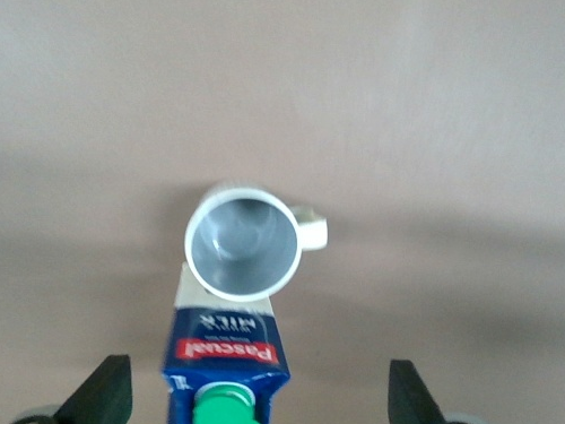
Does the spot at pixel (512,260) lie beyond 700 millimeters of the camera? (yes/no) no
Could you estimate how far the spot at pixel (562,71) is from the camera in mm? The scene depth at the spot at pixel (562,71) is 427 millimeters.
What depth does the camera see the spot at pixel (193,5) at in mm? The spot at pixel (193,5) sits 370 millimeters from the camera.
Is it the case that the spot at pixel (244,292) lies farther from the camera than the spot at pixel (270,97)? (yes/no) no
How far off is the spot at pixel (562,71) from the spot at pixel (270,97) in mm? Taking depth into account, the spot at pixel (270,97) and the spot at pixel (562,71) are 291 millimeters apart.
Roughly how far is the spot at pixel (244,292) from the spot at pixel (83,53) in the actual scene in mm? In the real scene, the spot at pixel (244,292) and the spot at pixel (83,53) are separated by 238 millimeters, point to point.
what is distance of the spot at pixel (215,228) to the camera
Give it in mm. The scene depth at the spot at pixel (215,228) is 406 millimeters.
